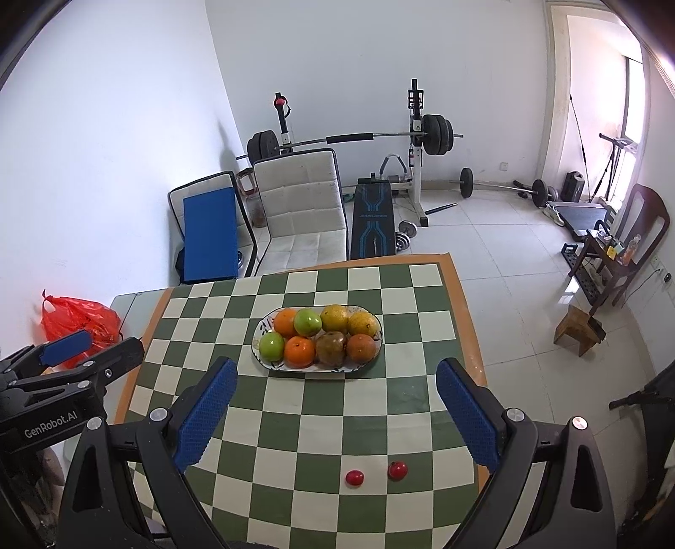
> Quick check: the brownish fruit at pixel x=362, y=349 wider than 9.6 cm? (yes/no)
no
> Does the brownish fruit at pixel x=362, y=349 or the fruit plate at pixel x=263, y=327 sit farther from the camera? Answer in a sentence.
The fruit plate, it's more distant.
